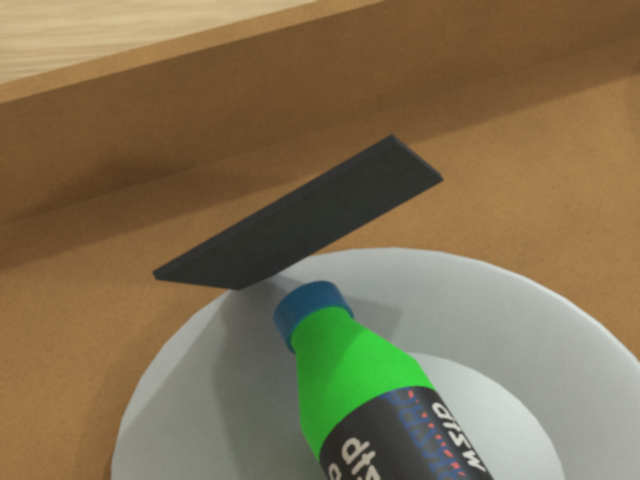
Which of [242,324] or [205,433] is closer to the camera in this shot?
[205,433]

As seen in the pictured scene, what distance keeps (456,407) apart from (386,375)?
0.072 meters

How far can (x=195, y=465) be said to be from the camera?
0.465 meters

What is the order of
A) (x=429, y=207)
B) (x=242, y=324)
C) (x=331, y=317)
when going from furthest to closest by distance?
(x=429, y=207) > (x=242, y=324) > (x=331, y=317)

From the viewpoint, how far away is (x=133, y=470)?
456 mm

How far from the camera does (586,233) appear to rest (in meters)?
0.566

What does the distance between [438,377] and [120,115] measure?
7.28 inches

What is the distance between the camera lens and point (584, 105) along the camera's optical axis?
2.056 feet

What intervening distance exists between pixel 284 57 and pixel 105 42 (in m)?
0.138

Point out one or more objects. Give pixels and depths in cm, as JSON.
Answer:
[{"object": "tile", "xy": [306, 219], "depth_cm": 45.2}]

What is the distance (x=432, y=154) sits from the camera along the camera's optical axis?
59.8 centimetres

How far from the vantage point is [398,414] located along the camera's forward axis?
421 mm

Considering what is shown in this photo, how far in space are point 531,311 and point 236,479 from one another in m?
0.147

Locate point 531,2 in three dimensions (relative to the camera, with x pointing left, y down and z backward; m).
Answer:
(-0.108, -0.121, -0.609)

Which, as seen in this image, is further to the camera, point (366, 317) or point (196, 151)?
point (196, 151)

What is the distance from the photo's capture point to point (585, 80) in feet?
2.100

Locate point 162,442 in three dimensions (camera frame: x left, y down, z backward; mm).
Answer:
(62, 79, -467)

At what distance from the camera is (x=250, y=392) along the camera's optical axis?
0.492 m
